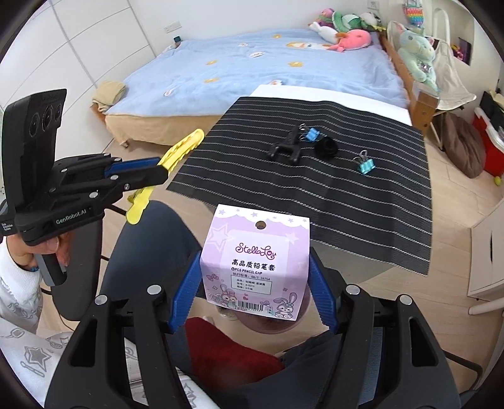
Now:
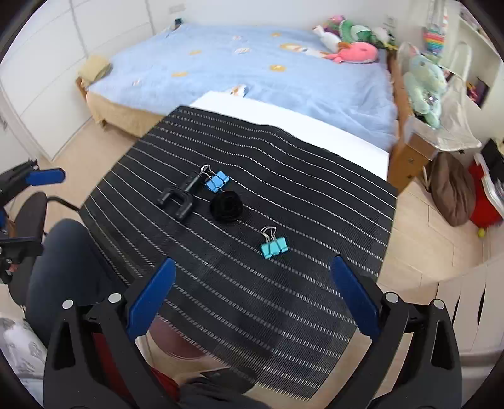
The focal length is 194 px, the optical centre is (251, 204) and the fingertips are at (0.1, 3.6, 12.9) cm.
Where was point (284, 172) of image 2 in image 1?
[349, 127]
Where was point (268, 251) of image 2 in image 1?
[364, 168]
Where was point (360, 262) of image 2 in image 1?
[417, 172]
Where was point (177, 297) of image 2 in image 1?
[313, 215]
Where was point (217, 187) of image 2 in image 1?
[313, 138]
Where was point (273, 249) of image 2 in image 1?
[366, 167]
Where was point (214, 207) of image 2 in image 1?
[319, 149]
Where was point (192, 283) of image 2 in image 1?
[320, 202]
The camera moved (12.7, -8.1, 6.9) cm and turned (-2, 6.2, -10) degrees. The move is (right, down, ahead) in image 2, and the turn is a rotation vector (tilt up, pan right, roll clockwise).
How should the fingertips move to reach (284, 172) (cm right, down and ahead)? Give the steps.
In image 1: (349, 127)
Lens distortion: too large to triangulate
Depth: about 24.7 cm
Right of the camera = (x - centre x) * depth / focal length = (284 - 251) * 24.7 / 194 = 4.2 cm
Down from the camera = (y - centre y) * depth / focal length = (172 - 204) * 24.7 / 194 = -4.1 cm
From the fingertips = (right, down, depth) - fingertips = (4.2, -4.1, 24.7) - (0.1, 3.6, 12.9) = (4.1, -7.7, 11.8) cm
Between the fingers? no
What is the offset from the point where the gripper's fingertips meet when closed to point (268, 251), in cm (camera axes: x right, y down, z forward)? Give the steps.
In image 1: (364, 168)
Lens distortion: too large to triangulate
Depth: about 19.2 cm
Right of the camera = (x - centre x) * depth / focal length = (268 - 251) * 19.2 / 194 = 1.7 cm
Down from the camera = (y - centre y) * depth / focal length = (251 - 204) * 19.2 / 194 = 4.7 cm
From the fingertips = (right, down, depth) - fingertips = (1.7, 4.7, 19.2) - (0.1, 3.6, 12.9) = (1.6, 1.1, 6.3) cm
Between the fingers? no
